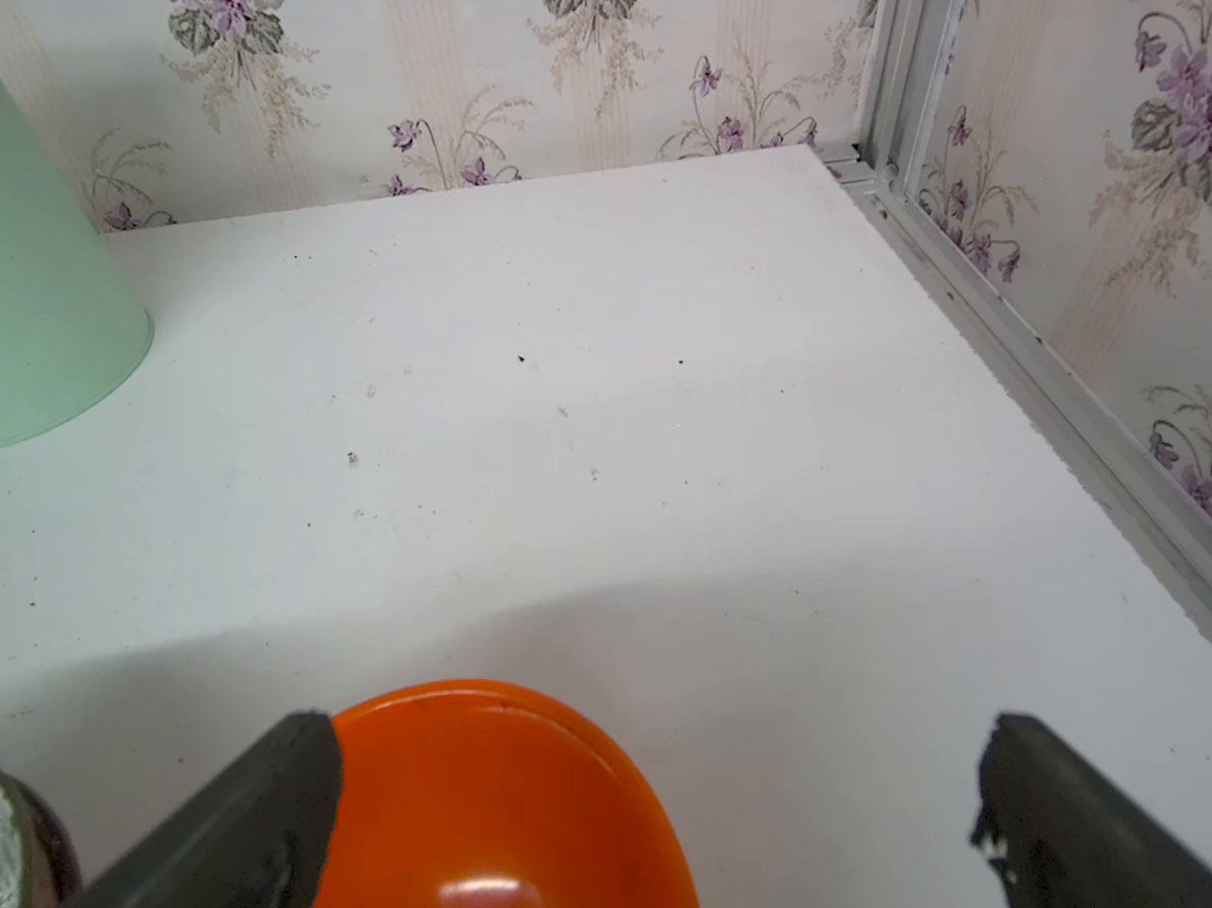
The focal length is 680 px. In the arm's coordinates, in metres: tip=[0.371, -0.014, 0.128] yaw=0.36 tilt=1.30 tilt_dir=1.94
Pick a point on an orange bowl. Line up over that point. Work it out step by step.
Orange bowl: at (508, 857)
Spot straight below the gripper: (652, 870)
Offset right in the image ~ -0.037 m
Offset up in the image ~ 0.011 m
Image right, in the arm's axes = (cos(yaw), sin(yaw)) = (cos(0.36), sin(0.36)) = (0.936, 0.352)
Image up, in the arm's axes = (-sin(yaw), cos(yaw)) = (-0.352, 0.936)
Move = offset right * image right + offset up * image up = -0.037 * (0.936, 0.352) + 0.011 * (-0.352, 0.936) = (-0.039, -0.003) m
Goal = tip + move = (0.371, -0.014) + (-0.039, -0.003) = (0.332, -0.017) m
Distance to move = sqrt((-0.039)**2 + (-0.003)**2) = 0.039 m
Lined up before the move (within 0.02 m)? 0.039 >= 0.02, so no
